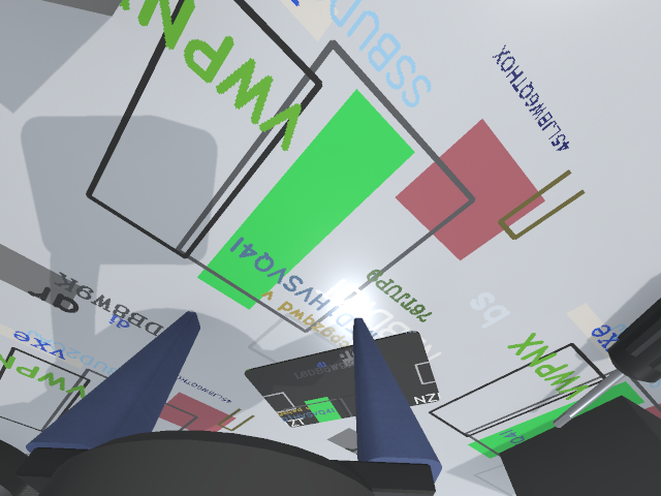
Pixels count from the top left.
nearer the camera, pixel (18,92) or the card at (332,380):
Pixel (18,92).
closer to camera (the block at (591,455) vs the screwdriver at (628,359)):
The screwdriver.
pixel (121,12) range from camera:
7.0 centimetres.
farther from camera (pixel (302,41) vs pixel (196,291)):
Pixel (196,291).
pixel (356,185) depth estimate:
9.1 centimetres.
farther object (pixel (547,383) | pixel (584,277)):
Pixel (547,383).
